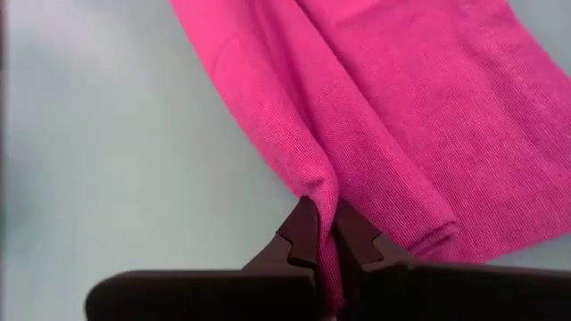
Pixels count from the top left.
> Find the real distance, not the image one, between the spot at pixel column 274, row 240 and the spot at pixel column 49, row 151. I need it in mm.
approx 290 mm
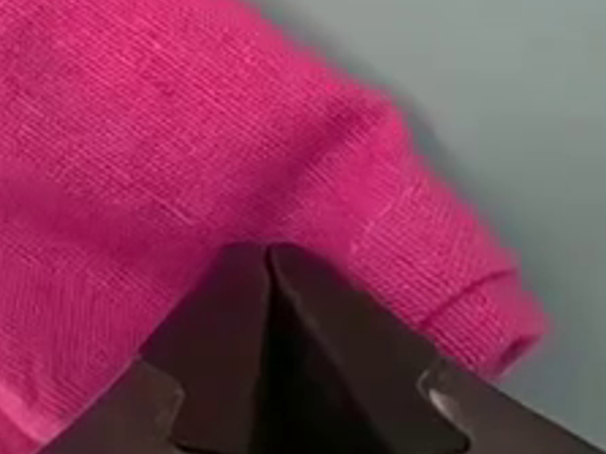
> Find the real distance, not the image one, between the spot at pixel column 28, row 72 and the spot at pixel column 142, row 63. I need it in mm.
approx 16 mm
